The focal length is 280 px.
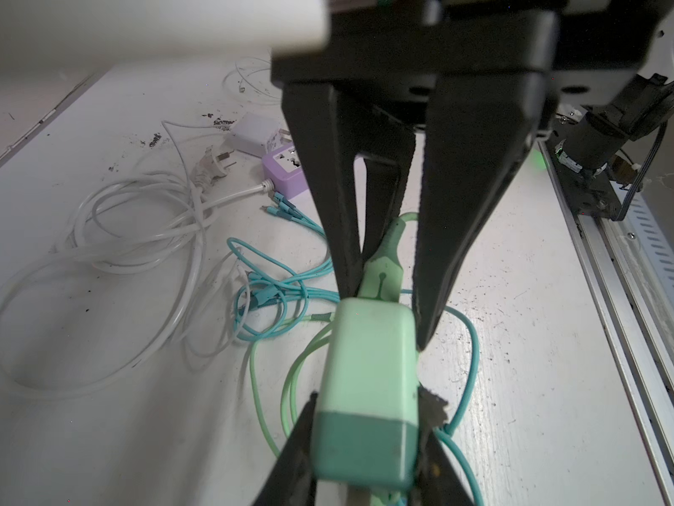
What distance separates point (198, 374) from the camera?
257 mm

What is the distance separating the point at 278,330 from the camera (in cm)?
27.6

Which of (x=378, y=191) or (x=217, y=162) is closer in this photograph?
(x=378, y=191)

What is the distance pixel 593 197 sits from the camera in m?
0.362

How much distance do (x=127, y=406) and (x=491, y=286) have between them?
352 mm

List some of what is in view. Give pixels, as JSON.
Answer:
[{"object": "green cable connector", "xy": [382, 272]}]

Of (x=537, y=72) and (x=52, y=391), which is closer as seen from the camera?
(x=537, y=72)

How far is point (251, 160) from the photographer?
1.281 feet

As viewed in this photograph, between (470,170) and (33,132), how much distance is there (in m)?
0.587

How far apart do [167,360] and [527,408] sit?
1.054ft

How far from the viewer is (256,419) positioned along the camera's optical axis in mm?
240

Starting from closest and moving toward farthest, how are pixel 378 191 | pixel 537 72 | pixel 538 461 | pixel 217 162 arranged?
pixel 537 72, pixel 378 191, pixel 538 461, pixel 217 162

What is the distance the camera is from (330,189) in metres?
0.087

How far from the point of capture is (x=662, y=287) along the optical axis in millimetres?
304

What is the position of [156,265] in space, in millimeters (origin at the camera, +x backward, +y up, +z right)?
(-307, -11, -183)

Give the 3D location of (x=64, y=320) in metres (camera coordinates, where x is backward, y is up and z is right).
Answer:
(-0.278, -0.057, -0.244)

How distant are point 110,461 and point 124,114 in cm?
40.7

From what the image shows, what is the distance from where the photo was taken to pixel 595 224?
1.163 ft
